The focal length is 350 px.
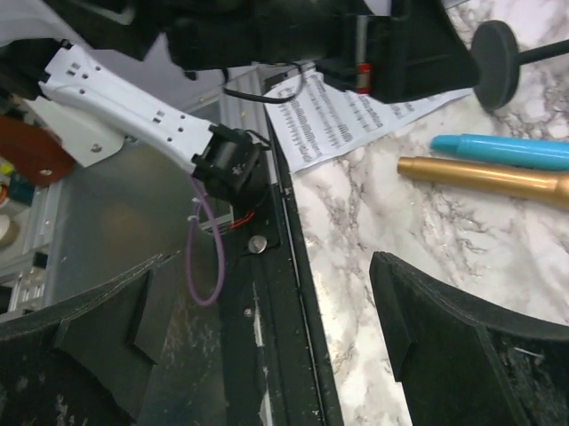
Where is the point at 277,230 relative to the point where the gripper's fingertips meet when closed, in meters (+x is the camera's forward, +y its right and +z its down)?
(0.379, -0.008, 0.003)

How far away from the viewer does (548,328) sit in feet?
0.218

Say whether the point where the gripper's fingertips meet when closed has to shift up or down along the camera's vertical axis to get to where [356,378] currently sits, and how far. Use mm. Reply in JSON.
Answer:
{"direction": "down", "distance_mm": 174}

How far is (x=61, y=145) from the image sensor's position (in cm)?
71.4

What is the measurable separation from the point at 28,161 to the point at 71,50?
0.469m

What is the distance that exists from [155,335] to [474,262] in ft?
1.304

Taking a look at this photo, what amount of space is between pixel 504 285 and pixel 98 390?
427mm

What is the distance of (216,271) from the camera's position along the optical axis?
0.540 m

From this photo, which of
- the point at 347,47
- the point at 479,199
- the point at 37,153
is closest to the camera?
the point at 347,47

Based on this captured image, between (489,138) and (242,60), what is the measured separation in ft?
1.161

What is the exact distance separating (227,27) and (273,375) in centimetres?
39.8

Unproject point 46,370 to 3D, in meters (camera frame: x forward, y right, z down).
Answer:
(0.072, -0.050, 0.032)

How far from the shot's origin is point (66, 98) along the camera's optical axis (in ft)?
1.261

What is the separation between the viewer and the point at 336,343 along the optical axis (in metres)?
0.436

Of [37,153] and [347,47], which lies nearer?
[347,47]

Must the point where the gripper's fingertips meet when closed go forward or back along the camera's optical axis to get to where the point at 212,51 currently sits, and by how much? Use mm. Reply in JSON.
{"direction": "forward", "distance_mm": 72}

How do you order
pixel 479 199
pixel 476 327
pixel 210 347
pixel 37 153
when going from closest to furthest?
1. pixel 476 327
2. pixel 479 199
3. pixel 210 347
4. pixel 37 153

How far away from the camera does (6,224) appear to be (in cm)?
168.9

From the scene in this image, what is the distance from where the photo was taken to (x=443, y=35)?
0.222 m

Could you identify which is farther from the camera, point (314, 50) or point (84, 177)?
point (84, 177)

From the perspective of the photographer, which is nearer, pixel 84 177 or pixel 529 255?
pixel 529 255

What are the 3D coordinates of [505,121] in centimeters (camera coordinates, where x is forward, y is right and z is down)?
(47.2, 29.9, -13.0)

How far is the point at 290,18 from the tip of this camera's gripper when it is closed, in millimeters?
159

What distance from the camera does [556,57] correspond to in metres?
0.482

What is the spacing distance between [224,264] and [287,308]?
0.413 feet

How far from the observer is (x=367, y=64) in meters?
0.231

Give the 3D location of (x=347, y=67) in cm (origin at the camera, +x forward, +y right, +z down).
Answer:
(23.5, 4.1, -10.0)
